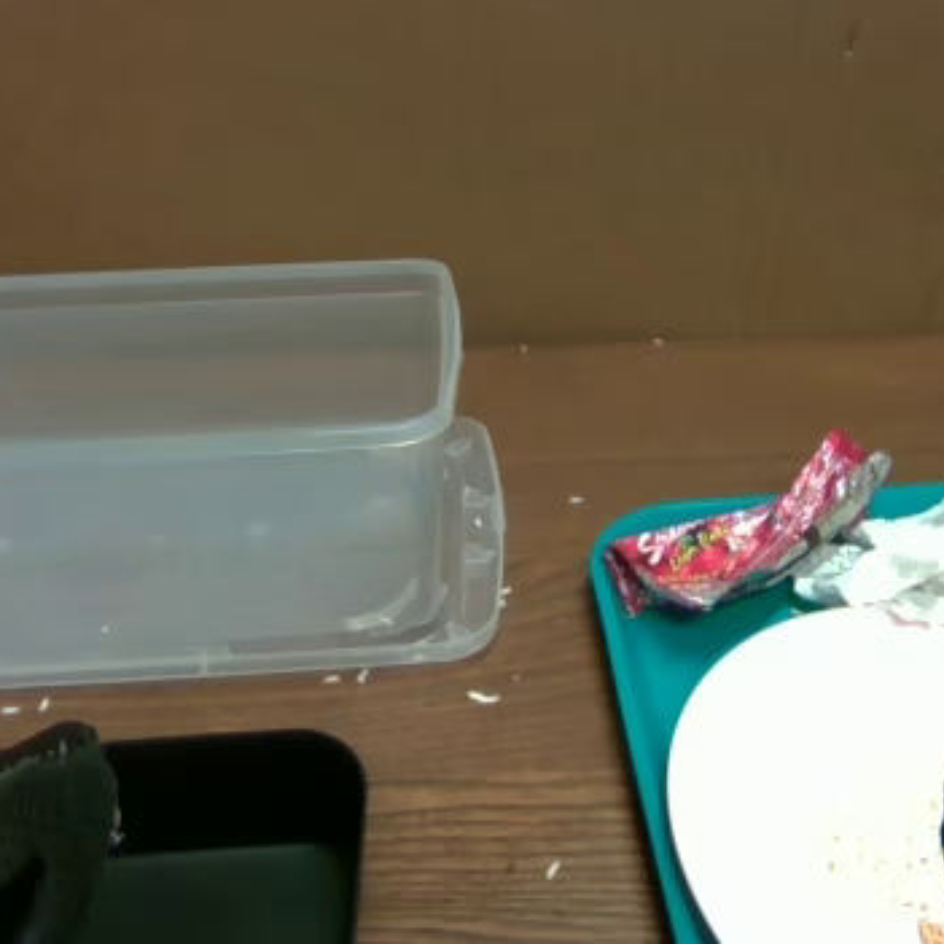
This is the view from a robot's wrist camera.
Along the gripper's pointing axis, does a displacement of 41 cm leave the fingertips short of the plane level with the teal tray near (665, 646)? Return a boolean.
Answer:
false
Does the red snack wrapper near (687, 566) lie to the left of the gripper? Return a boolean.
Answer:
false
which way must the teal tray near (665, 646) travel sideways to end up centred in the photo?
Answer:
left
Can you tell me whether moving the gripper 10 cm forward would bring its fingertips beyond the red snack wrapper near (687, 566)? Return a boolean.
Answer:
false
